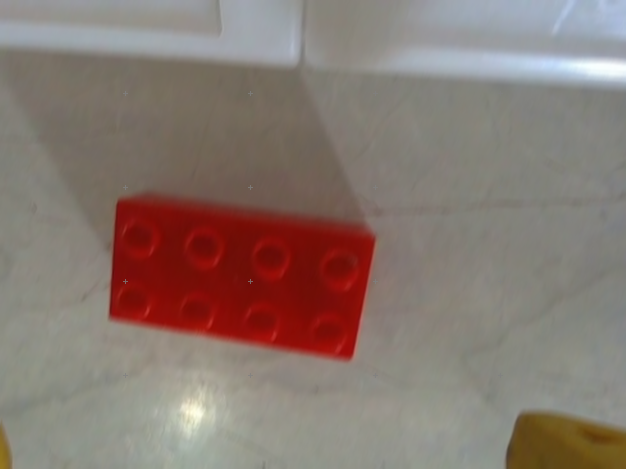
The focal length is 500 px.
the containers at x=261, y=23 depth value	0.090 m
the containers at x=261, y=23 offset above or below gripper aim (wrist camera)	Up: 0.070 m
